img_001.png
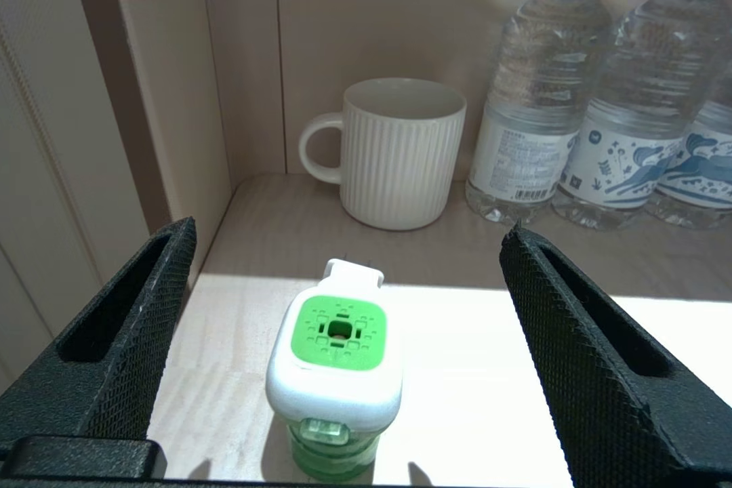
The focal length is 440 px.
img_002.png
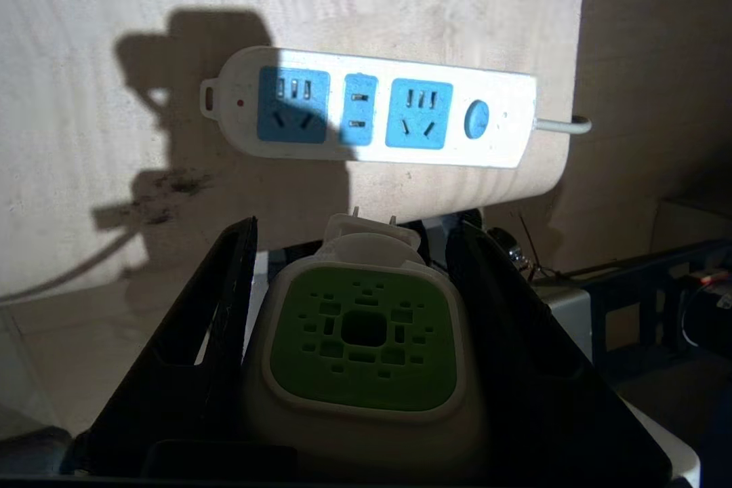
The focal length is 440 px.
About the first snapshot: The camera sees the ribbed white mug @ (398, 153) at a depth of 32 centimeters.
